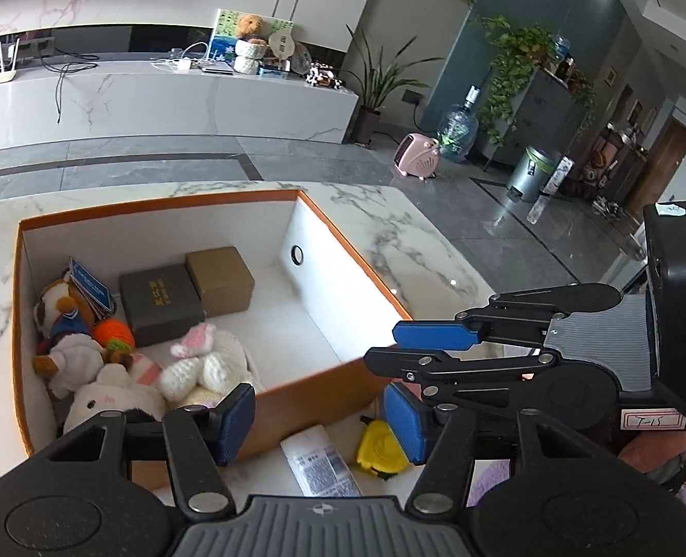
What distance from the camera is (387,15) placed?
183.3 cm

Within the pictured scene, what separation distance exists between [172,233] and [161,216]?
0.026 metres

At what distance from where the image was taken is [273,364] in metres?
0.372

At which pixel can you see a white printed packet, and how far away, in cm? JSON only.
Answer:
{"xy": [321, 463], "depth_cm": 28.6}

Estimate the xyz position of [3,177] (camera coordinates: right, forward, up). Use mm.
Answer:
(-1274, 981, 414)

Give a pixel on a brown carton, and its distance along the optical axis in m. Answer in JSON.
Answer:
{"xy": [221, 281], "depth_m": 0.369}

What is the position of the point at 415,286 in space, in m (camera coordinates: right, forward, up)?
(0.108, 0.564, -0.012)

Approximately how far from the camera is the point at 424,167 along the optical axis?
2.046 meters

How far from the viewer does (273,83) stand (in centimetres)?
163.3

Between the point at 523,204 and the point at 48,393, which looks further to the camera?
the point at 523,204

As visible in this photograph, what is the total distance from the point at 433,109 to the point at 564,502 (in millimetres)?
2801

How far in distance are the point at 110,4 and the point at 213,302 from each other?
171.3cm

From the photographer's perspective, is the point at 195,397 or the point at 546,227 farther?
the point at 546,227

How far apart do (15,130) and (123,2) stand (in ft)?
2.417

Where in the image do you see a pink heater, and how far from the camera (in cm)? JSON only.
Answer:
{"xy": [418, 163], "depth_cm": 201.6}

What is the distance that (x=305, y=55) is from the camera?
5.826 ft

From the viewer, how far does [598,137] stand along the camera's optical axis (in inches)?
155.83

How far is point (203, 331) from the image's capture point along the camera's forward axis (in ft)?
1.014

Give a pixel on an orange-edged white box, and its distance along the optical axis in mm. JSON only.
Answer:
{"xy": [152, 205], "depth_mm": 315}

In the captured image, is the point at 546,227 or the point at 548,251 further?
the point at 546,227

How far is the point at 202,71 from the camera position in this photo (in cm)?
144.6
